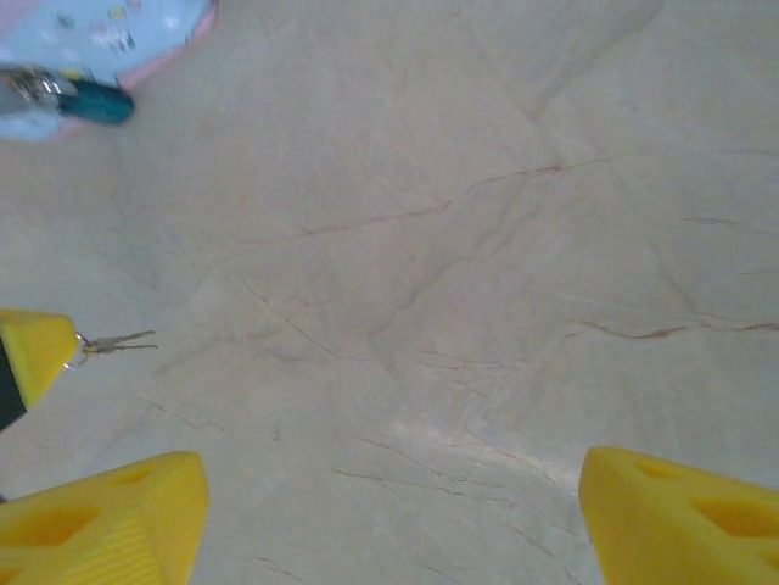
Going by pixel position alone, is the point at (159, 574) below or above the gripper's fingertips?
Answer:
Below.
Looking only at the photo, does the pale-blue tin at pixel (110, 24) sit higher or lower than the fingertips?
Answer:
Higher.
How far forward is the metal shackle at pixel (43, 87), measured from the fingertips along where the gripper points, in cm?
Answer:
16.6 centimetres.
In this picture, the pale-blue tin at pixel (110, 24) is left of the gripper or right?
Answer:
Left.
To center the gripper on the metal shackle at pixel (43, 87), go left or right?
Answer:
Left.
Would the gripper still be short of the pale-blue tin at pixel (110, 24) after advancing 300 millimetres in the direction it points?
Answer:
Nope.
